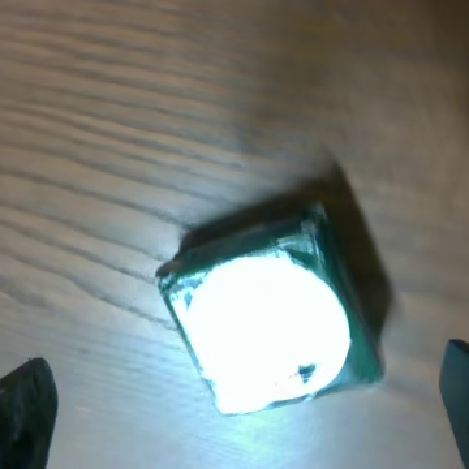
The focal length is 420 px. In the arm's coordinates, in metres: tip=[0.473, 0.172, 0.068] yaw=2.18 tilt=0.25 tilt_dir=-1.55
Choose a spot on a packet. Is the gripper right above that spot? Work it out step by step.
Packet: pixel (267, 313)
Where the gripper would land: (268, 297)
Gap right in the picture ≈ 0.000 m
Gap up in the picture ≈ -0.006 m
Picture right, in the arm's axes = (cos(yaw), sin(yaw)) = (cos(2.18), sin(2.18)) = (-0.572, 0.820)
Picture up, in the arm's axes = (-sin(yaw), cos(yaw)) = (-0.820, -0.572)
Move = gap right × picture right + gap up × picture up = 0.000 × (-0.572, 0.820) + (-0.006) × (-0.820, -0.572) = (0.005, 0.003) m
Target = tip + move = (0.473, 0.172) + (0.005, 0.003) = (0.478, 0.175) m
Distance to move = √(0.005² + 0.003²) = 0.006 m
Lined up (within 0.02 m)? 0.006 < 0.02, so yes
